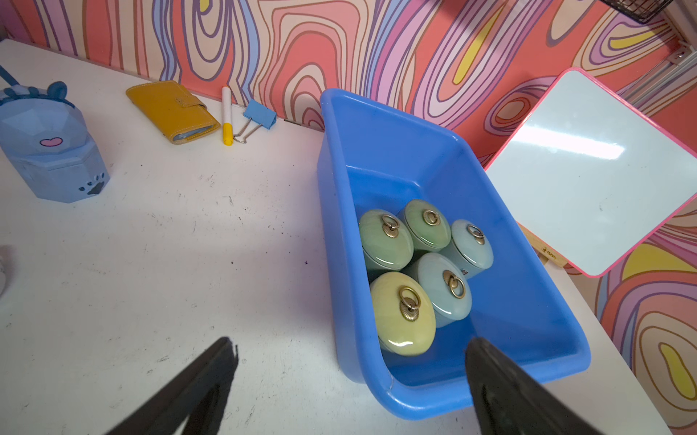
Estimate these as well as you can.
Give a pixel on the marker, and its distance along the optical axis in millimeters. column 225, row 112, 413 mm
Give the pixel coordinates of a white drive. I can't answer that: there isn't a white drive in the photo.
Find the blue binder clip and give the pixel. column 260, row 115
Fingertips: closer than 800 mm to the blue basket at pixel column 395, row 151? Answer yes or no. Yes
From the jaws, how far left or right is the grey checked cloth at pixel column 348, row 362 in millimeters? I'd need a view that shows the grey checked cloth, and this one doesn't.
